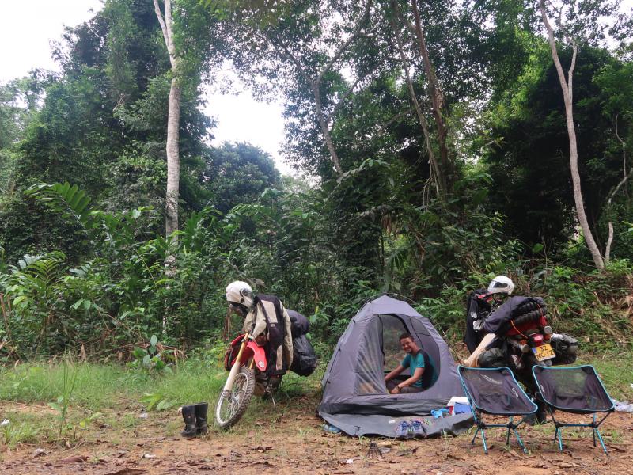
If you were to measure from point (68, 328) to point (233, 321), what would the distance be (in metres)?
2.53

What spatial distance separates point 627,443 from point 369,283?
14.7 ft

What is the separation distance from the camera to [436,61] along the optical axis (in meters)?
11.6

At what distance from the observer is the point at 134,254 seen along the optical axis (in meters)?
7.14

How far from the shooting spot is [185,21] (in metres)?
10.5

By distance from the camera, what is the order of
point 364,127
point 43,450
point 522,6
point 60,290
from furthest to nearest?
point 364,127, point 522,6, point 60,290, point 43,450

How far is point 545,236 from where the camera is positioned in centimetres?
1260

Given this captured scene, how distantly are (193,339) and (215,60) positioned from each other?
25.4ft

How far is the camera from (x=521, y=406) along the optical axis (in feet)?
9.71

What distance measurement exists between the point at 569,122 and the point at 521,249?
3.29 metres

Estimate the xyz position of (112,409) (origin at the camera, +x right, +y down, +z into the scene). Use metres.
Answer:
(-2.12, 1.79, 4.48)

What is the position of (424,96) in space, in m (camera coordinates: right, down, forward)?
(2.96, -3.85, 11.77)

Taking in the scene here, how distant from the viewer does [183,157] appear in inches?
544

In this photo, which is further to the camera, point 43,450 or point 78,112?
point 78,112

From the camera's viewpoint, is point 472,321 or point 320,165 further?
point 320,165

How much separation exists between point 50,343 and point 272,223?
3.93 meters

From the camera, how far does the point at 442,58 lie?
11563 millimetres

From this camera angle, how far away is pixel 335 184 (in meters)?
8.10

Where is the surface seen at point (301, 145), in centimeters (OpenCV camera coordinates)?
(-48, -302, 1409)

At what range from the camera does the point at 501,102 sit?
43.7 ft

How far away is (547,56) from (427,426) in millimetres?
12073

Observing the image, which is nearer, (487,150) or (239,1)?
(239,1)

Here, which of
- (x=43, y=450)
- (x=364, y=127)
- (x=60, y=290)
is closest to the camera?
(x=43, y=450)
